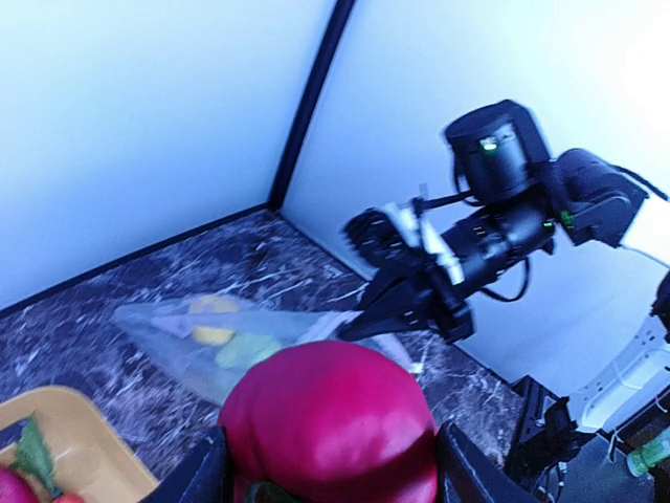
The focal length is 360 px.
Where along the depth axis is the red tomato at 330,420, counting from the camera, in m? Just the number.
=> 0.079
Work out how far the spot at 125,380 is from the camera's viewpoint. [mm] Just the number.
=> 399
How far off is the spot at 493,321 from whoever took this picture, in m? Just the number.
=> 0.689
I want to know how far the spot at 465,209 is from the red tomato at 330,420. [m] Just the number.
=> 0.648
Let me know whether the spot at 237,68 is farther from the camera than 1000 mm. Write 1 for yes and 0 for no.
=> 0
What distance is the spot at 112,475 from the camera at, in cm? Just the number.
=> 29.8
